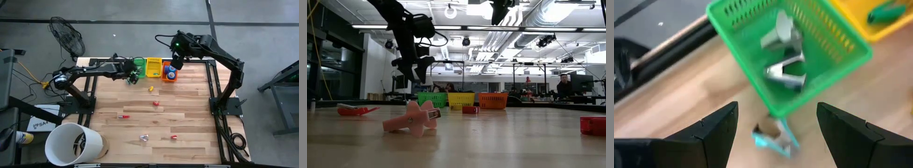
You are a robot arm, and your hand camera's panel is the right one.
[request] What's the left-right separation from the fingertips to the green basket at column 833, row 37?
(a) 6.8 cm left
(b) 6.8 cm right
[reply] b
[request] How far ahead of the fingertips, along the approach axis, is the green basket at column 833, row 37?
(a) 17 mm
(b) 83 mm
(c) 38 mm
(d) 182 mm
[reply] b
